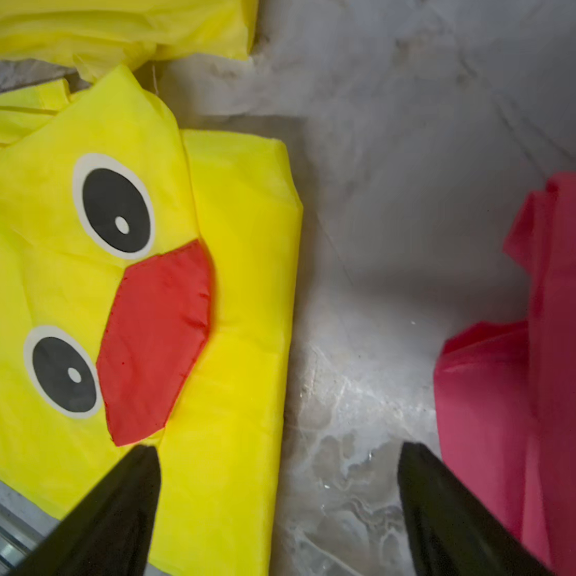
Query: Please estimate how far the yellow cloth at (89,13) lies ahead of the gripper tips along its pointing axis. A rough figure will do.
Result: 0.14 metres
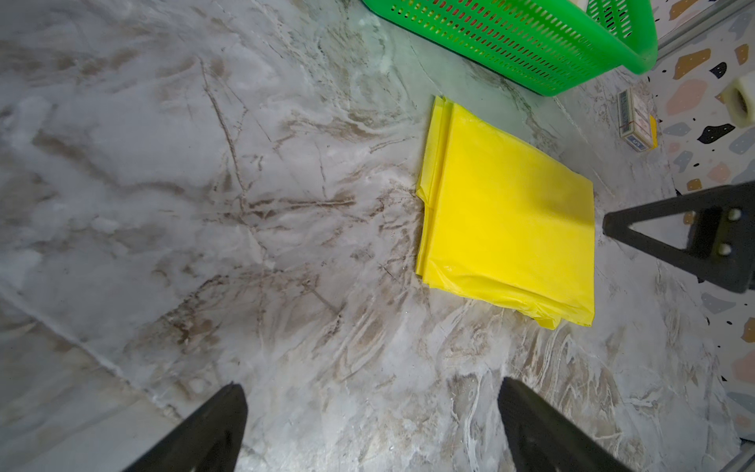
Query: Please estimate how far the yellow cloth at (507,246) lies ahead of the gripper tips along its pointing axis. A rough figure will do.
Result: 0.16 metres
